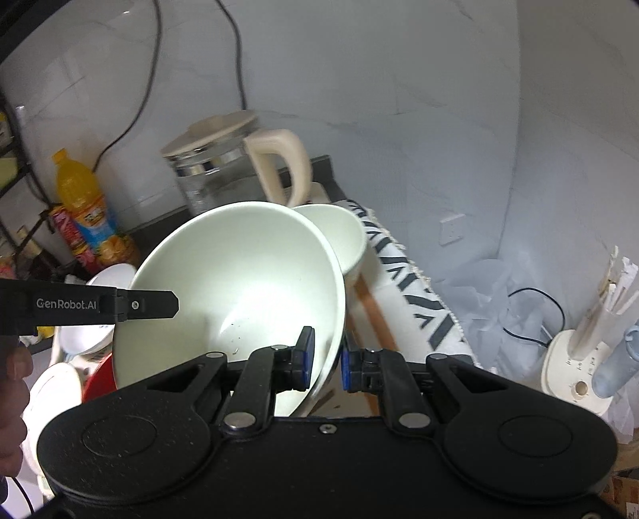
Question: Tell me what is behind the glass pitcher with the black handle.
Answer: The pitcher's handle is cream, not black, and a white marbled wall is behind it.

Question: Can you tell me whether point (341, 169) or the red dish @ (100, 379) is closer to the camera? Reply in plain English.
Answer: The red dish @ (100, 379) is closer.

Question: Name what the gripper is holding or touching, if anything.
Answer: A large pale bowl.

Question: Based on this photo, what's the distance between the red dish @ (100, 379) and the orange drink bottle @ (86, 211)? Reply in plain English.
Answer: I get 0.331 metres.

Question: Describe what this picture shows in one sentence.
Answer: A black gripper is in front of a large pale bowl on a cluttered kitchen counter, with a glass pitcher, a bottle of yellow-orange liquid and other dishes around it against a white marbled wall.

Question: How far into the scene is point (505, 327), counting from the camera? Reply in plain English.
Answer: I'd say 0.790 metres.

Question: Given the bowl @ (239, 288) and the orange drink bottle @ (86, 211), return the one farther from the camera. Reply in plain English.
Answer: The orange drink bottle, it's more distant.

